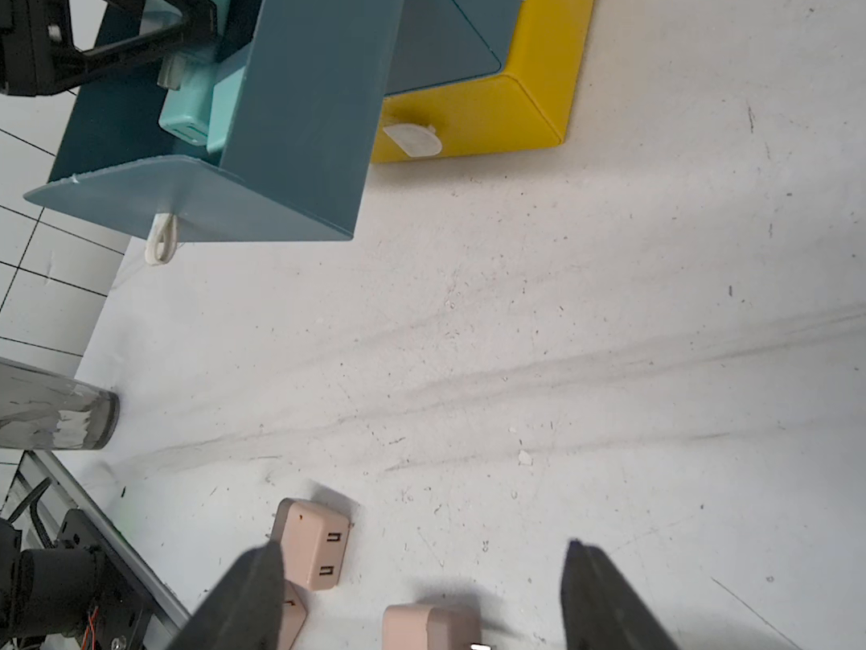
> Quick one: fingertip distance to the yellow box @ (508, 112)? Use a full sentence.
Measured at the fingertips, my distance to the yellow box is 10.5 inches.
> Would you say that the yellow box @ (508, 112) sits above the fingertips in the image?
Yes.
